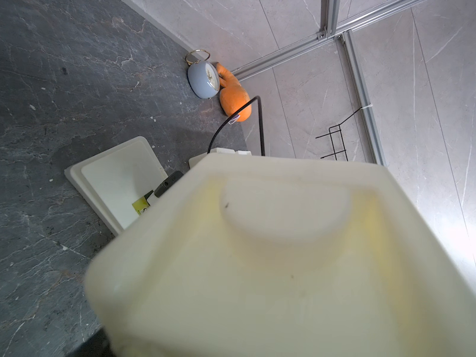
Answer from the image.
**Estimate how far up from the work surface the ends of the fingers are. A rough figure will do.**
The tool tip's height over the work surface is 9 in.

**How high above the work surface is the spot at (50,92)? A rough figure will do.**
The spot at (50,92) is 0 in above the work surface.

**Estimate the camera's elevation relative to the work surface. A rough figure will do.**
The lens's height over the work surface is 11 in.

